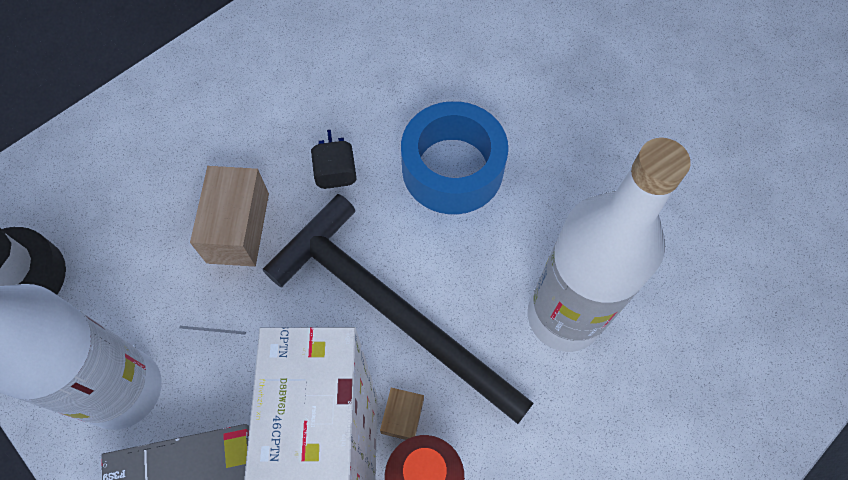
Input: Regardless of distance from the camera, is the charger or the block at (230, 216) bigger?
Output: The block
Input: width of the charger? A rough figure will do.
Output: About 4 centimetres
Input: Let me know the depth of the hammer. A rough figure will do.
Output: About 65 centimetres
